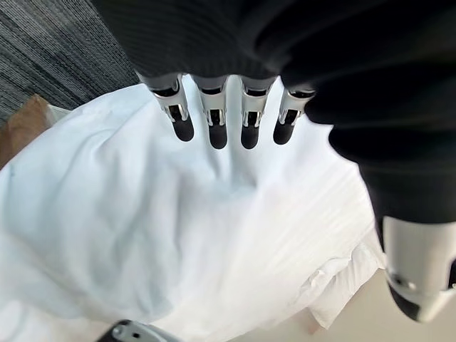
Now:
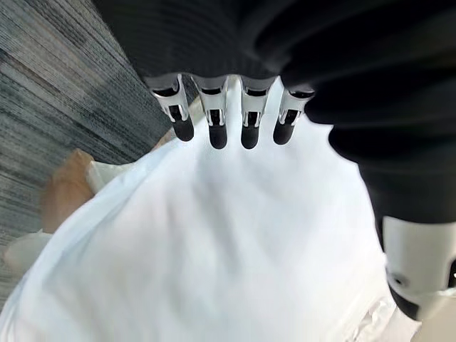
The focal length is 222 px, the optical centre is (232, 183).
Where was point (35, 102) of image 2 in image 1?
out of view
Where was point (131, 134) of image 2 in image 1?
[97, 85]
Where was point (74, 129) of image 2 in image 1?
[33, 71]
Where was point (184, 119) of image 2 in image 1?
on the gripper
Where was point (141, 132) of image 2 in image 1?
[108, 85]
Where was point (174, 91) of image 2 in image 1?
on the gripper
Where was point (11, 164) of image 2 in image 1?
out of view
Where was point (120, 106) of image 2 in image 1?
[86, 52]
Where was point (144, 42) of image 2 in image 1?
on the gripper
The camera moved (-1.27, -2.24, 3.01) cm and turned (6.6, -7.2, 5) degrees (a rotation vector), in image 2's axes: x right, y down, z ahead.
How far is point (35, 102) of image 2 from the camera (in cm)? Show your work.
Match in image 1: out of view, so can't triangulate
Depth by eye ≈ 55.0 cm
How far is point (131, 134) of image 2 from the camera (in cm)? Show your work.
Match in image 1: (97, 85)
Lens distortion: small
Without the rotation = (97, 85) rotated by (-6.6, 7.2, -5) degrees = (131, 129)
Parallax in y = 129 - 134 = -5 px, too small to triangulate
Depth by eye ≈ 71.4 cm
